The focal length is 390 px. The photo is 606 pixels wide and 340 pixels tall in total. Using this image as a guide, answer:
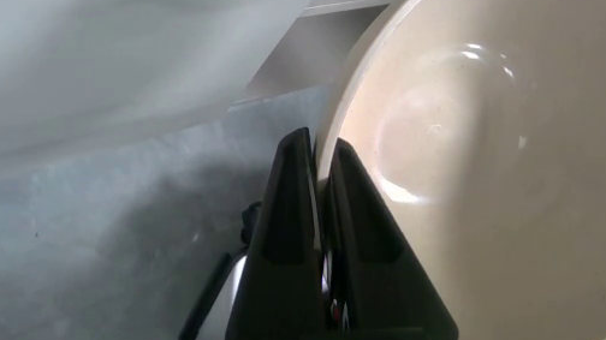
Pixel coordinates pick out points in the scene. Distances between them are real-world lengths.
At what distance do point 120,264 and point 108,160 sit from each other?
7.03 inches

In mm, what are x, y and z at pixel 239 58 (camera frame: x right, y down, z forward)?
(-55, -96, 332)

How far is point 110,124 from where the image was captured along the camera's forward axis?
385mm

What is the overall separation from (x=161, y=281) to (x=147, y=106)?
407mm

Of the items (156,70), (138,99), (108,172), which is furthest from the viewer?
(108,172)

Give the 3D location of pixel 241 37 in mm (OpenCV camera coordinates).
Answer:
(-47, -99, 289)

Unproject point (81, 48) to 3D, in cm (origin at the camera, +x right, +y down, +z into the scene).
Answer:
(-12.7, -6.9, 21.5)

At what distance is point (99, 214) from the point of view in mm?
637

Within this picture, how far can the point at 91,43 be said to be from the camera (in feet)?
0.706

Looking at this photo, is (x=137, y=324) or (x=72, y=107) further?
(x=137, y=324)

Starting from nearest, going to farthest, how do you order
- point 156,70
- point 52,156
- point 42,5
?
point 42,5
point 156,70
point 52,156

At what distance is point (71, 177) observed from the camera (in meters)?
0.626

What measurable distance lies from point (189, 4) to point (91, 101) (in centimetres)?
14.6

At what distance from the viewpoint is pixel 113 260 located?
2.105ft

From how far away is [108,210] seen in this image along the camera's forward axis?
2.113 ft

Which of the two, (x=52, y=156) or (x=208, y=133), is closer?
(x=52, y=156)

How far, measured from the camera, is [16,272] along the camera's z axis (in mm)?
583

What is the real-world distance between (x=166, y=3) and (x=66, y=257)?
563mm

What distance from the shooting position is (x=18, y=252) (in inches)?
23.08

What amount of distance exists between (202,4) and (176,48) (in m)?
0.056

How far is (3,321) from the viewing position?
57.1 cm

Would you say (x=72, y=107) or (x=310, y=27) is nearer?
(x=72, y=107)

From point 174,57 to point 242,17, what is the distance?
0.060m
